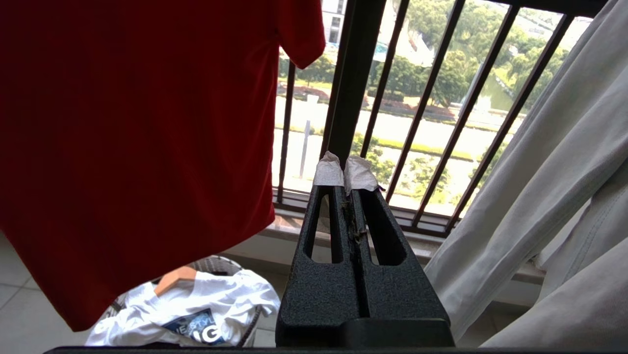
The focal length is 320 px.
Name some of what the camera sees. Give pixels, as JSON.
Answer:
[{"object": "basket", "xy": [221, 266]}, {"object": "white garment", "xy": [196, 310]}]

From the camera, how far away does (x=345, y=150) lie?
3.394 ft
